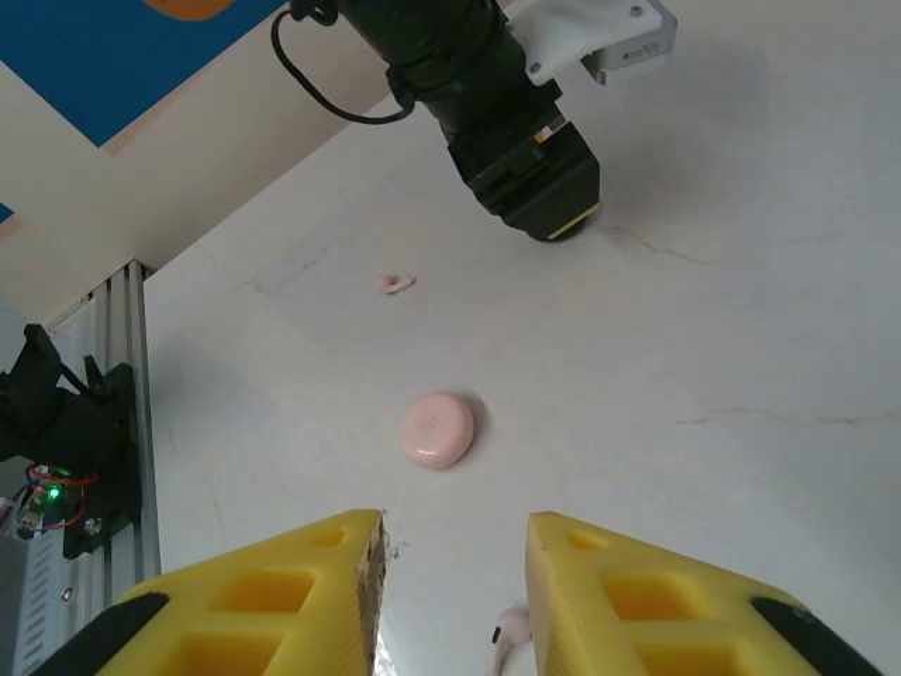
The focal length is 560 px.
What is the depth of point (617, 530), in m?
0.275
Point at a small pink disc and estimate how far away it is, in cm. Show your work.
Pixel: (437, 428)
Endpoints: (409, 457), (464, 402)
Apparent size = √((464 − 409)² + (457 − 402)²) = 78 px
Physical size ≈ 4.7 cm
Distance from the camera = focal length × physical size ÷ apparent size = 560 × 4.7 ÷ 78 = 33.7 cm
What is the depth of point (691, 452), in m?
0.280
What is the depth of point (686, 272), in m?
0.343
